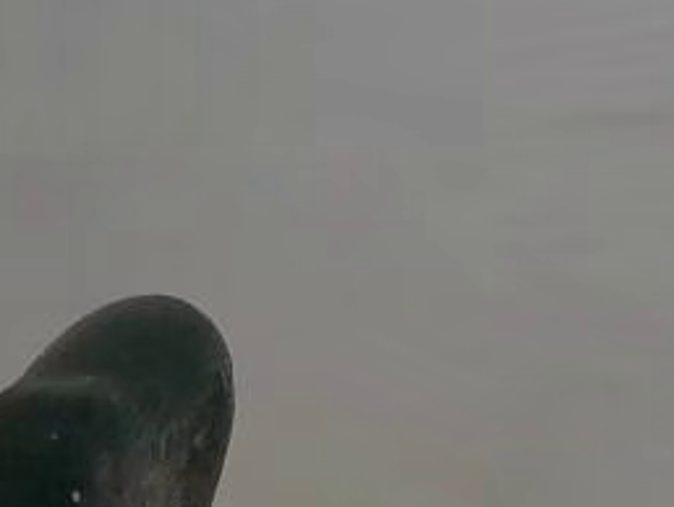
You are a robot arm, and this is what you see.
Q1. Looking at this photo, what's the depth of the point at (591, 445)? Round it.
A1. 38 cm.

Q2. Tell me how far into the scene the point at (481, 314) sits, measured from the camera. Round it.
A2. 36 cm.

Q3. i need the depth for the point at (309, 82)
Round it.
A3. 32 cm.

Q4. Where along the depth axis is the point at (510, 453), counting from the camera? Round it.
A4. 40 cm.

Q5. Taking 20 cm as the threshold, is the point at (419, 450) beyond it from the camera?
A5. Yep.

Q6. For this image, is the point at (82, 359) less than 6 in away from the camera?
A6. Yep.

